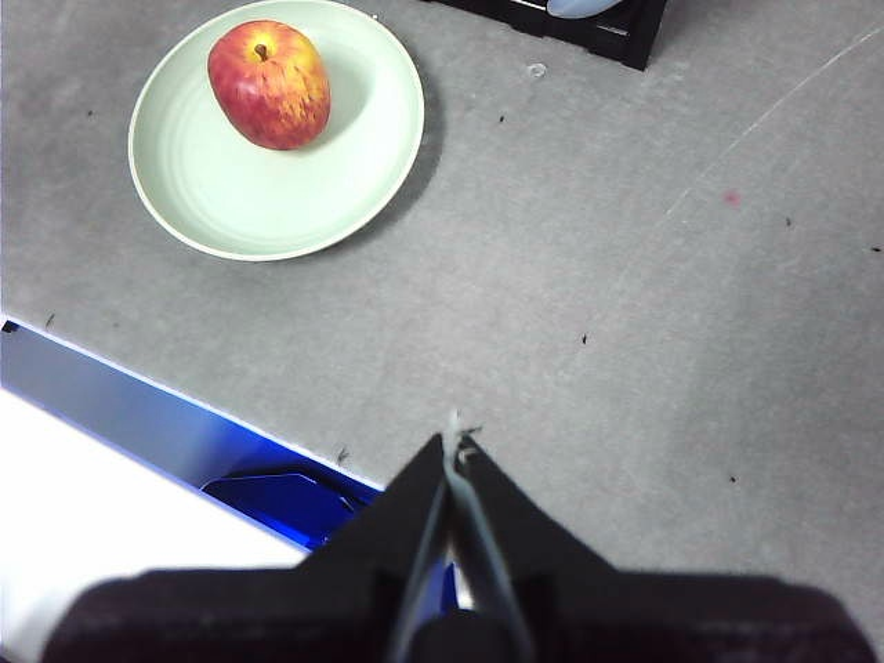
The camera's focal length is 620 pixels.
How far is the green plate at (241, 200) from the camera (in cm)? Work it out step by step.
Real span ≈ 19.6 cm
Edges: (130, 130), (421, 130)
Span in pixels = 421 − 130 = 291 px
Distance from the camera = focal length × real span / span in pixels = 620 × 19.6 / 291 = 41.8 cm
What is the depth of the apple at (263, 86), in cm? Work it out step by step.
Real span ≈ 6.7 cm
Edges: (218, 102), (321, 68)
Span in pixels = √((321 − 218)² + (102 − 68)²) = 108 px
Distance from the camera = focal length × real span / span in pixels = 620 × 6.7 / 108 = 38.5 cm
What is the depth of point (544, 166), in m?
0.42
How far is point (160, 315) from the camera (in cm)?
40.8
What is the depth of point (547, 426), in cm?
36.9
